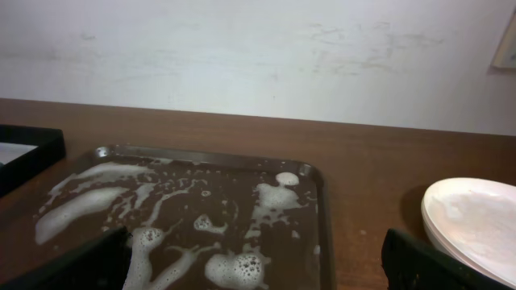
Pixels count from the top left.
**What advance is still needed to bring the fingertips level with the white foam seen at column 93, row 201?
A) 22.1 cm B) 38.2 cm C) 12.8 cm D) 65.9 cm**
A

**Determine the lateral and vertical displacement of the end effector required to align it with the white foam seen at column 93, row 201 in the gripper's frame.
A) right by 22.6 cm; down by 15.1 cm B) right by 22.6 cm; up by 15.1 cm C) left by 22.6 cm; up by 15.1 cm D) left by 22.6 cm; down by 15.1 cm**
D

